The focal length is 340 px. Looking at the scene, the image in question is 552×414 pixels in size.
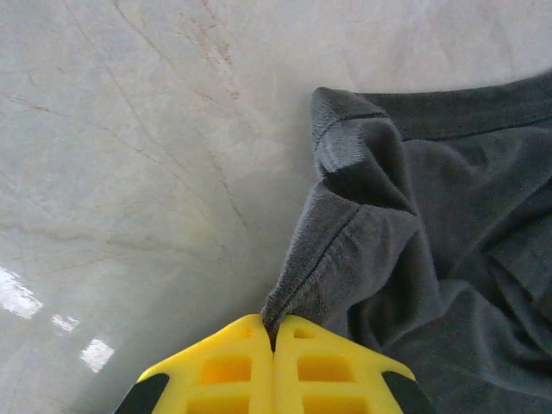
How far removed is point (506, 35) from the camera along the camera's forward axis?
0.593 ft

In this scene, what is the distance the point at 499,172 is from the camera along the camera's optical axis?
7.23 inches

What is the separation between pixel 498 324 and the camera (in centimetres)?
19.4

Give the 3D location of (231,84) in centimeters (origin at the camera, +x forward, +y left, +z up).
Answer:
(14.7, 1.7, 5.4)

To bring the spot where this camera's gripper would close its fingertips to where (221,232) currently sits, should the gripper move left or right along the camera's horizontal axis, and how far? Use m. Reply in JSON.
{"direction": "left", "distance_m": 0.024}

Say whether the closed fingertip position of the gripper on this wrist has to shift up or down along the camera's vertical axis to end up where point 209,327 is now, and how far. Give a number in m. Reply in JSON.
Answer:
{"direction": "down", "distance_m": 0.023}

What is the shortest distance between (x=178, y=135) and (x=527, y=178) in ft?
0.617

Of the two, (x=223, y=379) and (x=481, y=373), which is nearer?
(x=223, y=379)

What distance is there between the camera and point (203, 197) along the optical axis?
0.501 ft

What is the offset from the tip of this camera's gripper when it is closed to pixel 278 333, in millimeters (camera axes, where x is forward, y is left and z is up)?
(-14, -1, 6)

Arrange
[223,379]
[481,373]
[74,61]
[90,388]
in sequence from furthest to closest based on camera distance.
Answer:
1. [481,373]
2. [90,388]
3. [74,61]
4. [223,379]

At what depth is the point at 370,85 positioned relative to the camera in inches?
6.49

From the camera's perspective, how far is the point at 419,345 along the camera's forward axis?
0.184 m

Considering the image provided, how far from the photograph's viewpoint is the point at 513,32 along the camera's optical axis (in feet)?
0.595

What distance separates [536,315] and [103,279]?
235 millimetres

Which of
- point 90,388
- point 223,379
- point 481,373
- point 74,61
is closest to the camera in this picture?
point 223,379

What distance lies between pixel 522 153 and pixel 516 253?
0.057 metres

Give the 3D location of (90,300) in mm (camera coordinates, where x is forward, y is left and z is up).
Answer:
(147, 79, -41)

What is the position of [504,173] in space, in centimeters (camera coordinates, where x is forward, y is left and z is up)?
(18.4, -12.9, 1.9)

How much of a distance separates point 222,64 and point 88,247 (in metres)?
0.097

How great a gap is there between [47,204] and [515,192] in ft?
0.764

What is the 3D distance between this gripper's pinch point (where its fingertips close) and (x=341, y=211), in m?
0.044

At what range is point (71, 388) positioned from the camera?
0.152 meters

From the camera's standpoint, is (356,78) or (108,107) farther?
(356,78)

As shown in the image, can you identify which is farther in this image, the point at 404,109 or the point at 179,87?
the point at 404,109

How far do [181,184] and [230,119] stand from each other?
1.41 inches

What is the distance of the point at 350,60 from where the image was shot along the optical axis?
0.160 meters
